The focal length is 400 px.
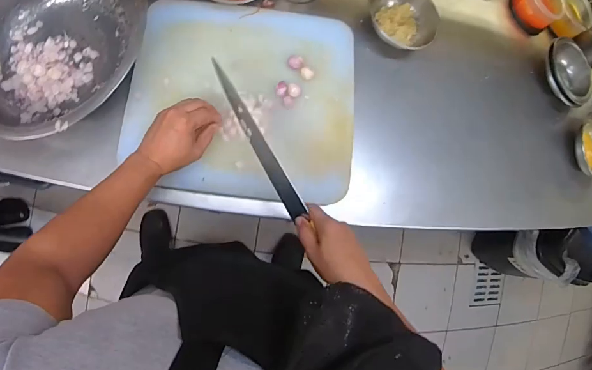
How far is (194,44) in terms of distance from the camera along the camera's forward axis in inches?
24.80

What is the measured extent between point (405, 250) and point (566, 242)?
684 mm

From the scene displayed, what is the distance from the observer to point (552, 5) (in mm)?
826

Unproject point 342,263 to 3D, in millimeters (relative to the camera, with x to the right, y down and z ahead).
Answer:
(60, 100, 494)

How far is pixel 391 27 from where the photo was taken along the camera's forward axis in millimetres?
733

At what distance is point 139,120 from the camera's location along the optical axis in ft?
1.98

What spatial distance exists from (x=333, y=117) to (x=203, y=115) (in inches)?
8.94

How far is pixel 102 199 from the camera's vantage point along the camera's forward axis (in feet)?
1.50

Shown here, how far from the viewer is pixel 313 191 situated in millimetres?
651

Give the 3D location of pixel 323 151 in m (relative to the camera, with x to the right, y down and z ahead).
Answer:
(0.045, -0.055, 0.652)

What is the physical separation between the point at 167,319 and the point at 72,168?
0.50 metres

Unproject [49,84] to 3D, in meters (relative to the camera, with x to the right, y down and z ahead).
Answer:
(-0.435, -0.166, 0.584)

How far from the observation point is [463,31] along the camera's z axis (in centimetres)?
77.6

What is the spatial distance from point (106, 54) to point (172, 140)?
265 millimetres

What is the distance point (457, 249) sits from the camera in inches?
66.16

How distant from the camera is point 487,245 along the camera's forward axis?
5.684 ft
